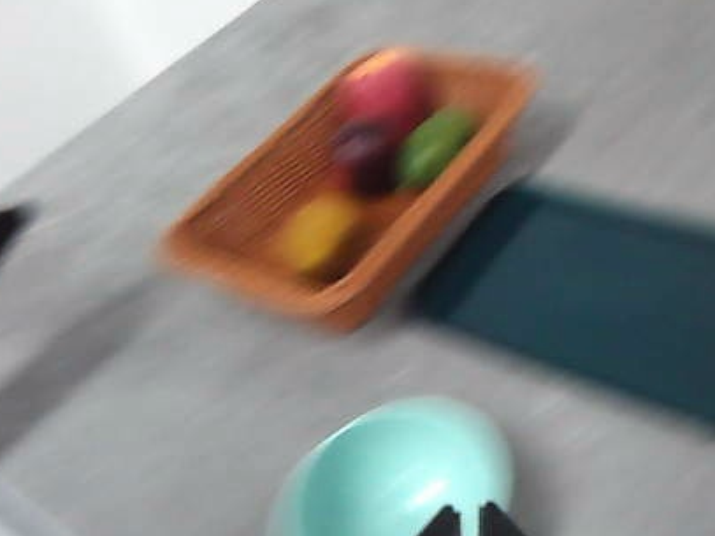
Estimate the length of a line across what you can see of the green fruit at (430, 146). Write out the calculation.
True size: about 7.6 cm
Edges: (399, 178), (465, 113)
Size in pixels = sqrt((465 - 399)^2 + (178 - 113)^2) = 93 px
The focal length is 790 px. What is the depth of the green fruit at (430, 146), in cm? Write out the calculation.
Distance = focal length * true size / size in pixels = 790 * 7.6 / 93 = 64.6 cm
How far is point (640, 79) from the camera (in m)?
0.73
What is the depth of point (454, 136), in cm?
63.3
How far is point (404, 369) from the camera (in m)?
0.56
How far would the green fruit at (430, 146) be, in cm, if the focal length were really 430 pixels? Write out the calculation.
Distance = focal length * true size / size in pixels = 430 * 7.6 / 93 = 35.1 cm
